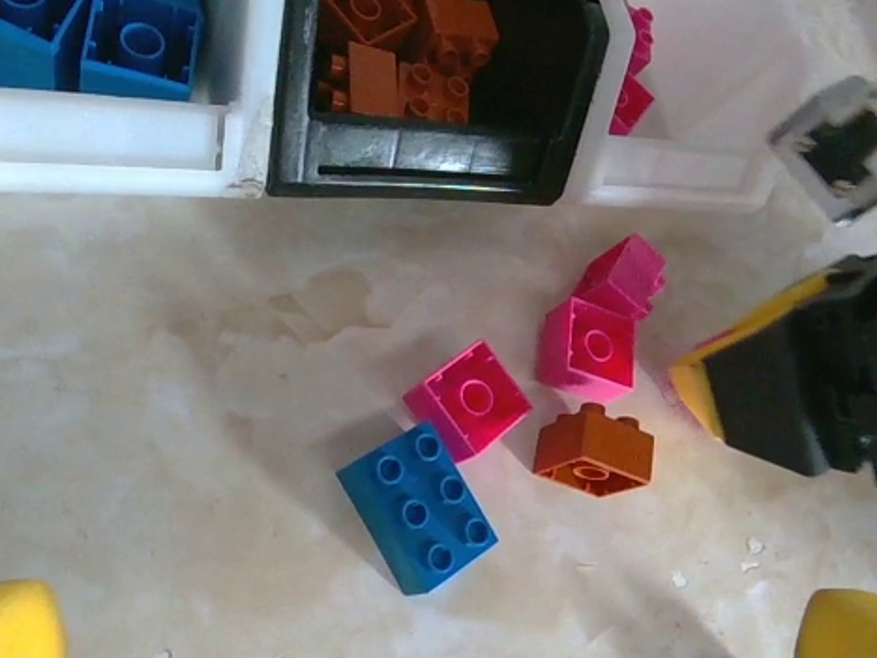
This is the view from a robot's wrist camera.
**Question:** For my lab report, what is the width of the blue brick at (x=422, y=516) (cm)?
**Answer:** 3.5cm.

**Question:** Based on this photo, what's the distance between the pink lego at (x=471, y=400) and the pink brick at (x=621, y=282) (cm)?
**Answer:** 8.4cm.

